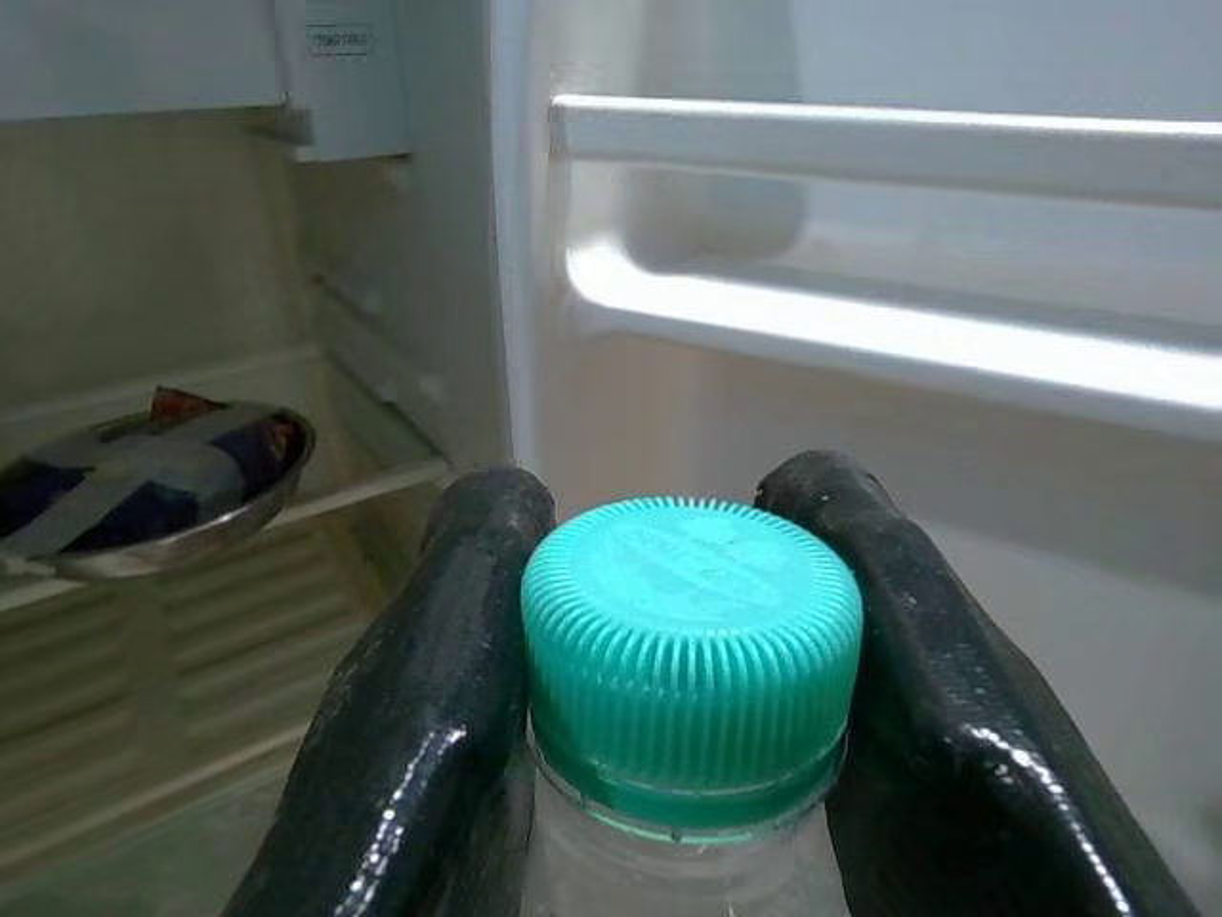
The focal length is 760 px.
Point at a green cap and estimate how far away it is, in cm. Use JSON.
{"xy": [694, 625], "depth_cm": 6.2}
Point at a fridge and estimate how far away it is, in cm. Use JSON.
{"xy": [617, 247], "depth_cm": 21.9}
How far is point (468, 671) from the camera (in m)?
0.06
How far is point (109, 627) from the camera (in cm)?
58.6
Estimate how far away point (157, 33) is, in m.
0.31
